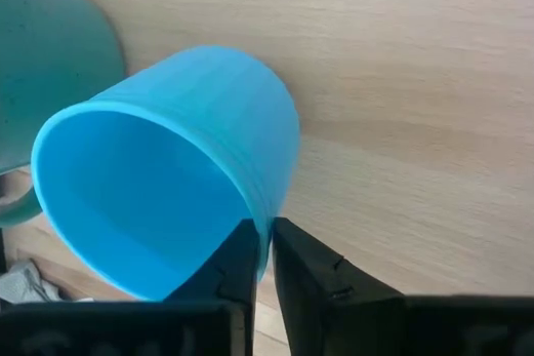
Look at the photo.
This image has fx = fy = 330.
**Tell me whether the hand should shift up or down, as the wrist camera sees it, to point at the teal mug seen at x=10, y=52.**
up

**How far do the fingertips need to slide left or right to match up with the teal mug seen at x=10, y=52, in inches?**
3.9 inches left

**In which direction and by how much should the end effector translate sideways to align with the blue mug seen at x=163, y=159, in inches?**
1.7 inches left

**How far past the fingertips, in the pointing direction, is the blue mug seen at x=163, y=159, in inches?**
roughly 2.4 inches

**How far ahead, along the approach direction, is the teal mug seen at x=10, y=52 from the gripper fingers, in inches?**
roughly 1.9 inches

